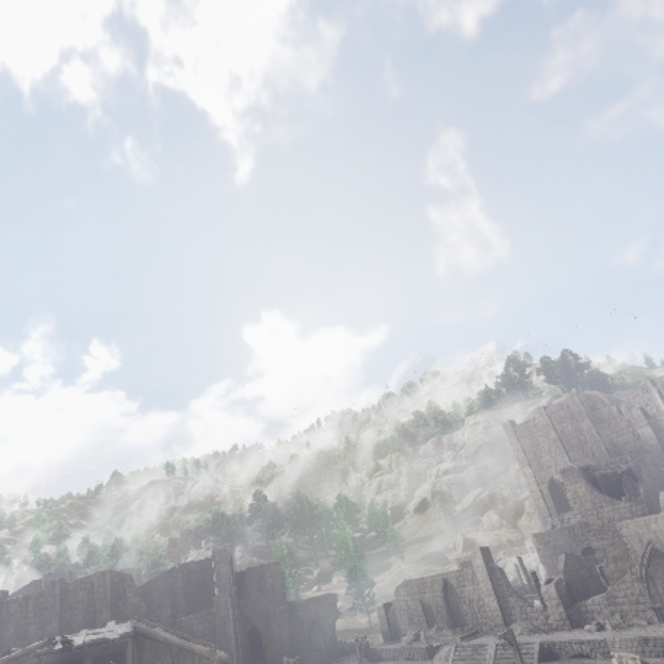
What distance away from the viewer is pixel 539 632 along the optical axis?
3626cm

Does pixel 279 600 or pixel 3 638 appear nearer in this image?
pixel 3 638

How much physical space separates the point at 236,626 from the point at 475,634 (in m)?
21.6

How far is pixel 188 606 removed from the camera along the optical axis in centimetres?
4815

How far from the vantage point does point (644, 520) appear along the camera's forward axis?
3191 cm

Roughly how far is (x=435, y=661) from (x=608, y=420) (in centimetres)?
3124

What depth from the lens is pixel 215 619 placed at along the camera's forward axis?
39919 mm

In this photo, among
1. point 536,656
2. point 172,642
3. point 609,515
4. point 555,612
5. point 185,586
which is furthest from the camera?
point 185,586

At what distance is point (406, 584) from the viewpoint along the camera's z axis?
47.4m

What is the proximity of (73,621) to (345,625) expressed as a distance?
3835 centimetres

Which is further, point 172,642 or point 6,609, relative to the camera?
point 6,609

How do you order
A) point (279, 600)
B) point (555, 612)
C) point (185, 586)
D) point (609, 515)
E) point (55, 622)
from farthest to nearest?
1. point (279, 600)
2. point (185, 586)
3. point (609, 515)
4. point (55, 622)
5. point (555, 612)

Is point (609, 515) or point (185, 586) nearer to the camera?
point (609, 515)

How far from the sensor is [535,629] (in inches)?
1439

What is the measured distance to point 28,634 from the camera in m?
38.2

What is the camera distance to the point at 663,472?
48.6 m

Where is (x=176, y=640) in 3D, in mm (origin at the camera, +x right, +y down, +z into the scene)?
(-10287, 20170, 29882)

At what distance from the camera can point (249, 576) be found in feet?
177

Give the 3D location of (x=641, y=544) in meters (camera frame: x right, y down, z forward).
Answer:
(20.09, 13.97, 32.09)

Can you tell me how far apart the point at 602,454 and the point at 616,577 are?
14.2 meters

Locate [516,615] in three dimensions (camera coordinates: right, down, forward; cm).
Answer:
(1445, 2262, 3829)

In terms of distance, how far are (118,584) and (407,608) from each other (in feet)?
90.8

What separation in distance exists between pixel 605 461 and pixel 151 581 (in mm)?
48997
